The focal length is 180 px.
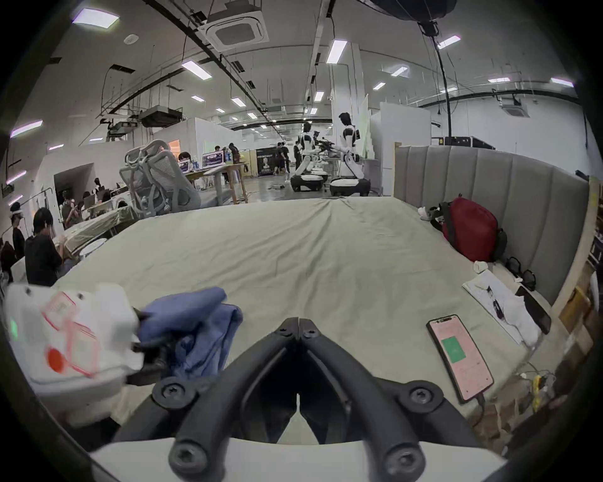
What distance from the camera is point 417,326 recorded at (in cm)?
24.9

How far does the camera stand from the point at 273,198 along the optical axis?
139.00 inches

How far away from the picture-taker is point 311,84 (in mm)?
5082

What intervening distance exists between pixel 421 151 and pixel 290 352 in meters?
1.046

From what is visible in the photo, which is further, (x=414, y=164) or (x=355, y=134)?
(x=355, y=134)

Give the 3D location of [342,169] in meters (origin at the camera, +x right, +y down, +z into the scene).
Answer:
(0.876, -1.526, 3.569)

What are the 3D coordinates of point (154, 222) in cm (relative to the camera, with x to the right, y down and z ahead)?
(-100.6, -13.2, 95.3)

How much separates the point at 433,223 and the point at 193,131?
762.3 cm

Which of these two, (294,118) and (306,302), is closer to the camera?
(306,302)

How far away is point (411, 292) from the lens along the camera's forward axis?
32.5 cm

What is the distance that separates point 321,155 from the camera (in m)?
3.670

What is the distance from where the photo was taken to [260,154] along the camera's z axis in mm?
6478

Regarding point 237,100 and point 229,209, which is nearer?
point 229,209

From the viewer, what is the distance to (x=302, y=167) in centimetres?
372.5

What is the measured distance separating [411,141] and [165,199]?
11.785ft

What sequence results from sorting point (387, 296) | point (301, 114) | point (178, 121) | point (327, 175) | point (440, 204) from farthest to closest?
1. point (301, 114)
2. point (178, 121)
3. point (327, 175)
4. point (440, 204)
5. point (387, 296)

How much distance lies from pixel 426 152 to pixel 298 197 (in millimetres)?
2908

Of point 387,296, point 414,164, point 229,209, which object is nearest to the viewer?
point 387,296

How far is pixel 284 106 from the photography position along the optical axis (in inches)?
250.41

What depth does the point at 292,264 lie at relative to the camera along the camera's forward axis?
452 millimetres

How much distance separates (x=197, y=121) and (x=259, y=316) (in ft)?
25.238

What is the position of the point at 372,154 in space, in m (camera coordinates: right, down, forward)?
(1.415, -1.726, 3.113)

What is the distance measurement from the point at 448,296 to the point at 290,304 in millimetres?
345
